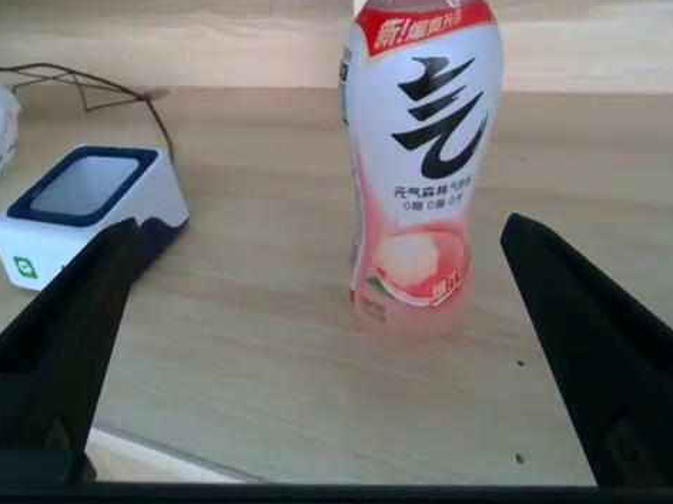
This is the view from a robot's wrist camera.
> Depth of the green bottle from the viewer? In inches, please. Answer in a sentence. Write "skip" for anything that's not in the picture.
skip
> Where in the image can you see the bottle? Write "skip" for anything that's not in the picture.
421,180
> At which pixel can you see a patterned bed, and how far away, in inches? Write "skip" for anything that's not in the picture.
skip
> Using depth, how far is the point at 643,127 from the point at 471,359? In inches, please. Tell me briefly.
Approximately 12.2 in.
